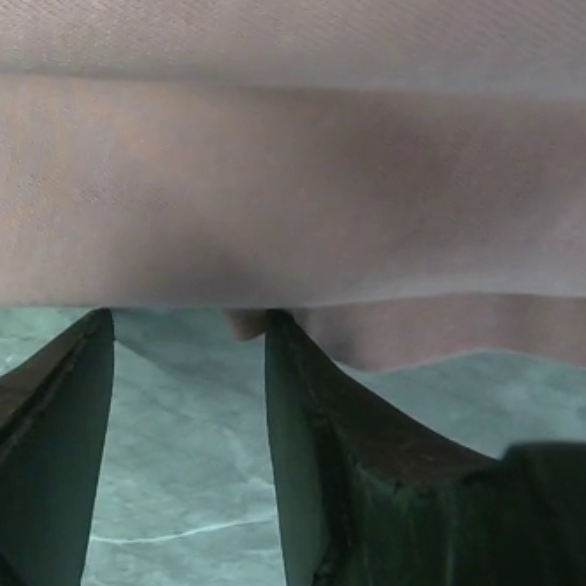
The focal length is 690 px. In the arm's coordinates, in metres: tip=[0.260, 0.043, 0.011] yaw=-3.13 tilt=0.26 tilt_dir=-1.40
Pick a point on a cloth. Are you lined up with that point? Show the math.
Cloth: pixel (483, 121)
Going straight down, the gripper lands at: (186, 318)
Offset right in the picture ~ 0.052 m
Offset up in the picture ~ 0.051 m
Picture right, in the arm's axes = (cos(yaw), sin(yaw)) = (cos(-3.13), sin(-3.13)) = (-1.000, -0.012)
Picture up, in the arm's axes = (-sin(yaw), cos(yaw)) = (0.012, -1.000)
Move = offset right * picture right + offset up * picture up = 0.052 * (-1.000, -0.012) + 0.051 * (0.012, -1.000) = (-0.051, -0.052) m
Goal = tip + move = (0.260, 0.043) + (-0.051, -0.052) = (0.209, -0.009) m
Length of the move = sqrt((-0.051)**2 + (-0.052)**2) = 0.073 m
Lined up (within 0.02 m)? 0.073 >= 0.02, so no
